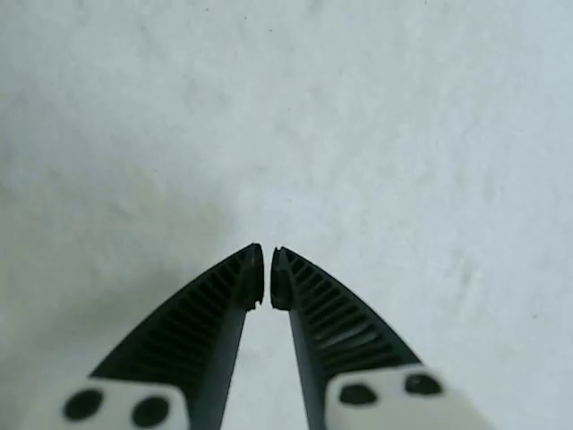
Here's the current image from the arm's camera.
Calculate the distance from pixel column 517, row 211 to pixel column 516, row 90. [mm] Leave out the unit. 66
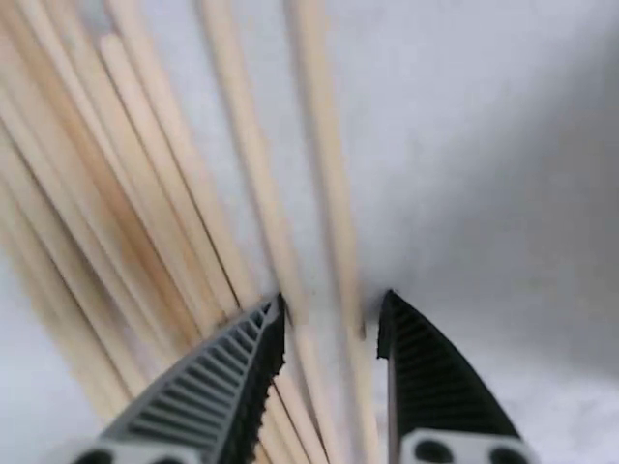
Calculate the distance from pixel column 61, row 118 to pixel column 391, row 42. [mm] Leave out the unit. 78
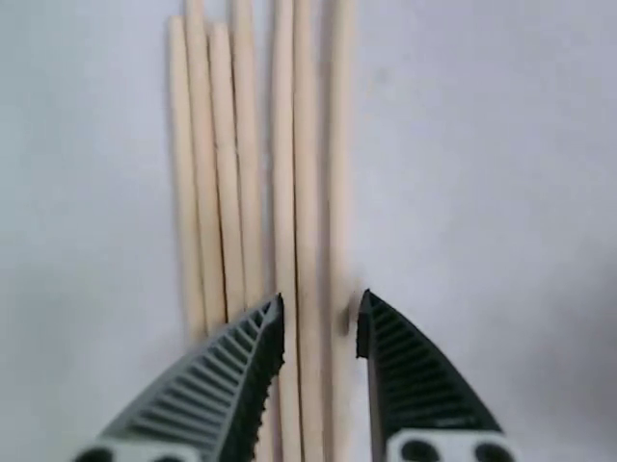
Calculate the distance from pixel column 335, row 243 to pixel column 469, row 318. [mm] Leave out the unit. 50
